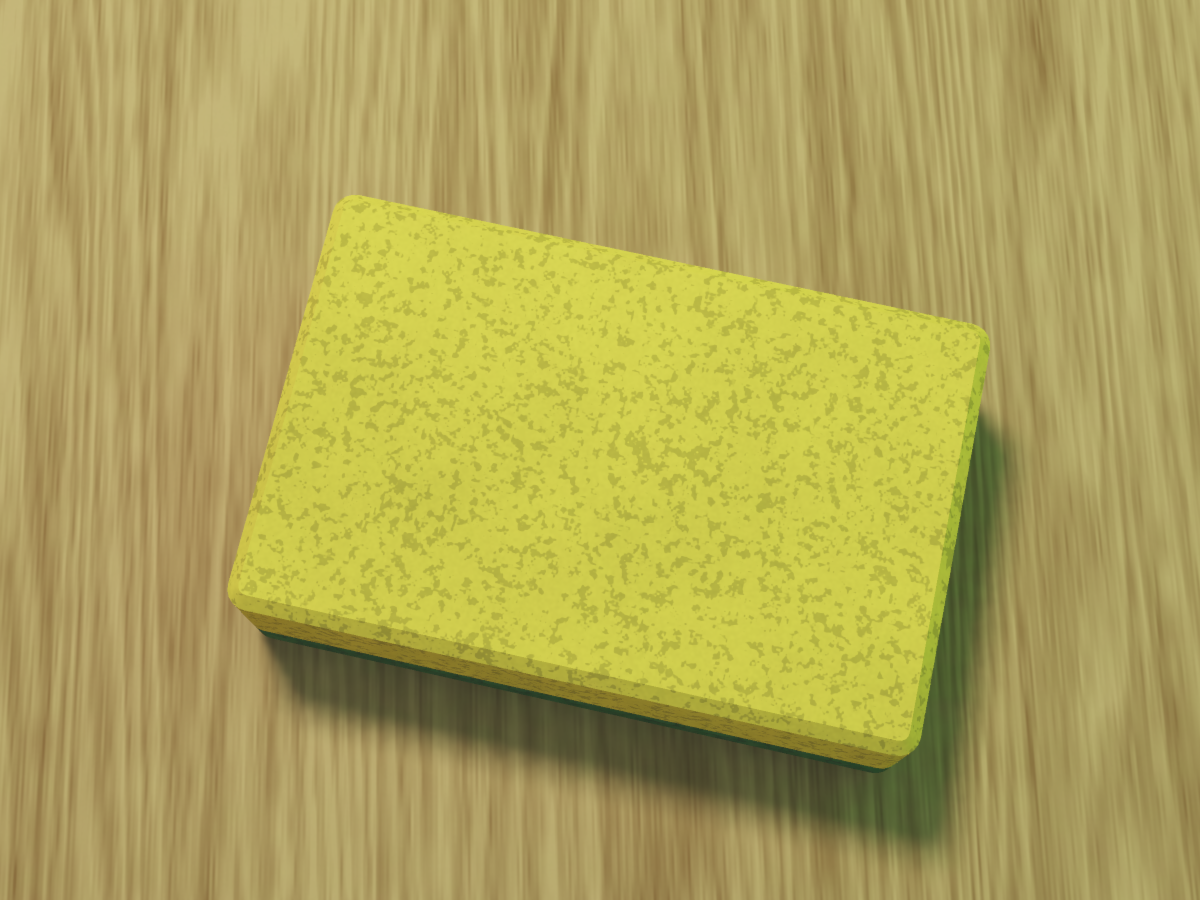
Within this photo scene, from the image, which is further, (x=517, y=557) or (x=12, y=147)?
(x=12, y=147)

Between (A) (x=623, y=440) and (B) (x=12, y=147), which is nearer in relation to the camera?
(A) (x=623, y=440)

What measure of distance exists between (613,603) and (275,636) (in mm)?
60

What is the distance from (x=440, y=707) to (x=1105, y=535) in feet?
0.38

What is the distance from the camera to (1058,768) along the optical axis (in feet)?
1.01

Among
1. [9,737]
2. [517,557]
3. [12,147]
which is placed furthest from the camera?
[12,147]

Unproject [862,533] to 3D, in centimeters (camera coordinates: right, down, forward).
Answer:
(4.0, 1.3, 29.1)

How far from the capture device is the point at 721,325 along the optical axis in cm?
30.0

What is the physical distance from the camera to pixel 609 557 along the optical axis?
11.40 inches

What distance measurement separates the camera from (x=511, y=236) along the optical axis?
0.30 meters

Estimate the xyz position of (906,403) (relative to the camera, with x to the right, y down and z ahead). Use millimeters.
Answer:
(48, -7, 296)

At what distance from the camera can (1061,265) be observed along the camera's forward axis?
13.07 inches

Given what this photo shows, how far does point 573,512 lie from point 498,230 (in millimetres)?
48

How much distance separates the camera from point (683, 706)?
0.936 feet

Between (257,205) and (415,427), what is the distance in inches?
2.54

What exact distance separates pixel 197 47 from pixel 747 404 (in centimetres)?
12.5

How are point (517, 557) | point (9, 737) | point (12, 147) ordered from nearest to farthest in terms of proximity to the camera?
point (517, 557) → point (9, 737) → point (12, 147)

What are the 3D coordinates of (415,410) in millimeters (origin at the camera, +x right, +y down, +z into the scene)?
(-29, -6, 296)

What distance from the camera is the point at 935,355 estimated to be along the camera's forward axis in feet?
0.98

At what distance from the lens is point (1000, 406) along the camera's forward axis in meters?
0.33

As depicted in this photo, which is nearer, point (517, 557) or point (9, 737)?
point (517, 557)

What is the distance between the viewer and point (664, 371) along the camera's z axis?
0.976 ft

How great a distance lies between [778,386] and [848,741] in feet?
0.18
